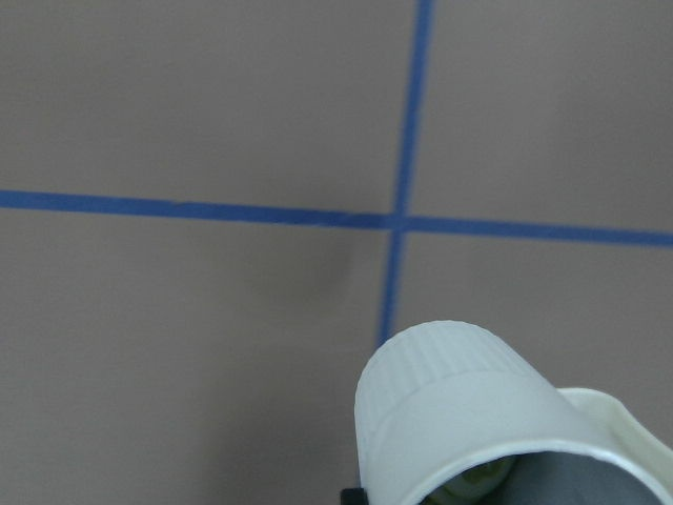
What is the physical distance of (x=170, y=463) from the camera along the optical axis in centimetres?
30.9

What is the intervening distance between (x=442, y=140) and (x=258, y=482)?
0.814 ft

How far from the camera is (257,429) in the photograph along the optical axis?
1.027 feet

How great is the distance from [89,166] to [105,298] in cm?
7.7

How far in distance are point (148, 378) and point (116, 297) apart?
5.4cm

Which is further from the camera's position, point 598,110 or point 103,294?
point 598,110

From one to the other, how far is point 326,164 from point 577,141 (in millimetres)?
162

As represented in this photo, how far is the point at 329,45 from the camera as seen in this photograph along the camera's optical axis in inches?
11.25

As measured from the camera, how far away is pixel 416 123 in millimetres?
298

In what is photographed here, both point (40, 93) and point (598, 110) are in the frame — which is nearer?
point (40, 93)

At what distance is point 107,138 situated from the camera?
0.278 meters

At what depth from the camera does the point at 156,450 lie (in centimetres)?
30.7

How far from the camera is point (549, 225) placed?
1.045ft

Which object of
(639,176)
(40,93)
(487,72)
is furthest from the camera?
(639,176)

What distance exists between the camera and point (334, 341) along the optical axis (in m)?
0.311

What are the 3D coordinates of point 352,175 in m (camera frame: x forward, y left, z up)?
(0.298, -0.010, 0.049)

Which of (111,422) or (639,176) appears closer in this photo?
(111,422)

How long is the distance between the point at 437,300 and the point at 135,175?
200 mm

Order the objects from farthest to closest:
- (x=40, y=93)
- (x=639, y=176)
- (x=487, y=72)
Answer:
(x=639, y=176) → (x=487, y=72) → (x=40, y=93)

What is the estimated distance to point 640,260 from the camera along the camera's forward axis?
330 mm

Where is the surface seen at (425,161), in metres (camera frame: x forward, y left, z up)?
(0.302, -0.055, 0.058)

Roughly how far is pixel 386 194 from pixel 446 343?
0.494ft

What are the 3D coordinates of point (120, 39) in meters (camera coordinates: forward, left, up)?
(0.271, 0.120, 0.120)
